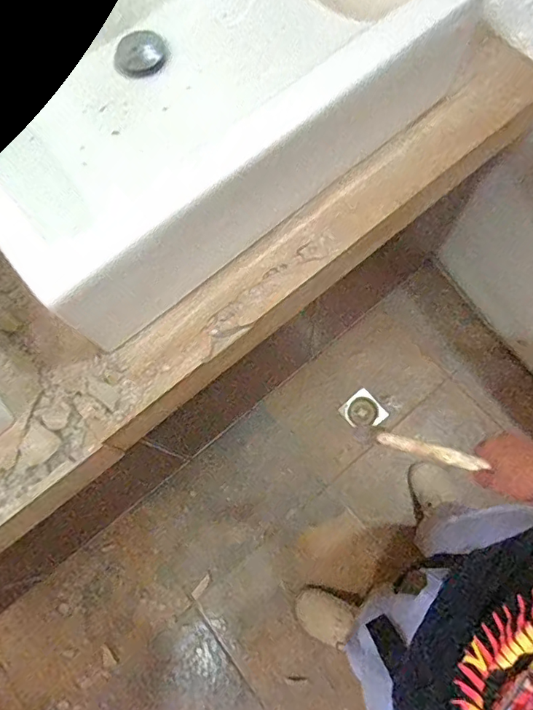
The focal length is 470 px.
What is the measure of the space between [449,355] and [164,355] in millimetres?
1060

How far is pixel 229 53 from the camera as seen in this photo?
644mm

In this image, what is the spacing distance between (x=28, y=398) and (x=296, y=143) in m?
0.45

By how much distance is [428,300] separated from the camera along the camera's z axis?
1411 mm

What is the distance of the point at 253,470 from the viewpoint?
131.5cm

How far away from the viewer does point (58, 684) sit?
3.880 feet

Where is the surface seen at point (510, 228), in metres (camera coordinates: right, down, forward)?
(0.529, -0.275, 1.027)

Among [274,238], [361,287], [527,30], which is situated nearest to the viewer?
[274,238]

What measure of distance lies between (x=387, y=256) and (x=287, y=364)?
444mm

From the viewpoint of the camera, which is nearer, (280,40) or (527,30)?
(280,40)

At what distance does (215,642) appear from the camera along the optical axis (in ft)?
3.97

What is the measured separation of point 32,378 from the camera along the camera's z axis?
0.57 m

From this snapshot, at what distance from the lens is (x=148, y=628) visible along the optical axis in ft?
4.01

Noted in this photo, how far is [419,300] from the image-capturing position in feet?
4.63

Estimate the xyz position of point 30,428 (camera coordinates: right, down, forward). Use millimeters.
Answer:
(-272, 85, 547)

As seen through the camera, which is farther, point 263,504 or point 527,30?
point 263,504

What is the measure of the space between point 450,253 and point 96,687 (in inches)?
56.60

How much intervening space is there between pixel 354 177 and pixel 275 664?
1.16m

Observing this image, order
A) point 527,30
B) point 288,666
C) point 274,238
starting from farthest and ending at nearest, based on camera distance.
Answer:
1. point 288,666
2. point 527,30
3. point 274,238

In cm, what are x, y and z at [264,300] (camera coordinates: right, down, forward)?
(-0.2, -6.7, 58.3)

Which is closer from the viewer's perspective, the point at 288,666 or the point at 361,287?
the point at 288,666

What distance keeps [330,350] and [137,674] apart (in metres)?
0.98

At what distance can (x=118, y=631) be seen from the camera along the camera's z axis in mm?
1224
